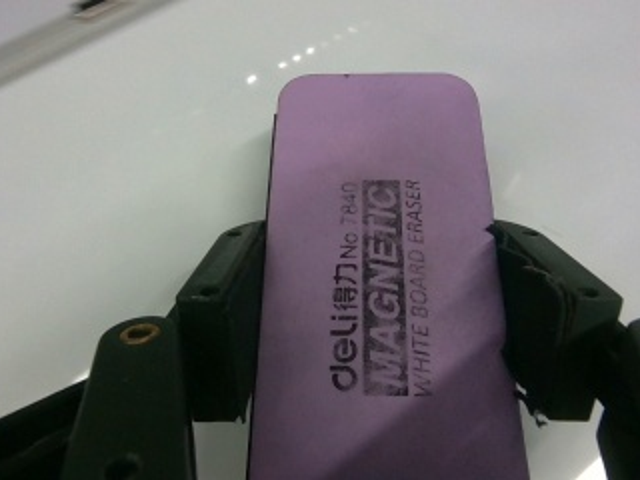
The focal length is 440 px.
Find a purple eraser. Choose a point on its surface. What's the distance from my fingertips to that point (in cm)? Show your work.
Where the fingertips would meet: pixel (373, 269), depth ≈ 11.4 cm
Purple eraser: pixel (385, 403), depth ≈ 7.6 cm
Forward = object depth - fingertip depth = 7.6 - 11.4 = -3.8 cm
Right of the fingertips ≈ -0.1 cm
Down from the fingertips ≈ 2.1 cm
Distance = √(forward² + right² + down²) = √((-3.8)² + (-0.1)² + 2.1²) = 4.3 cm
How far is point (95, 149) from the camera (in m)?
0.14
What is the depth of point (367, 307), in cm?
8.2
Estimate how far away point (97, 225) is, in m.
0.13
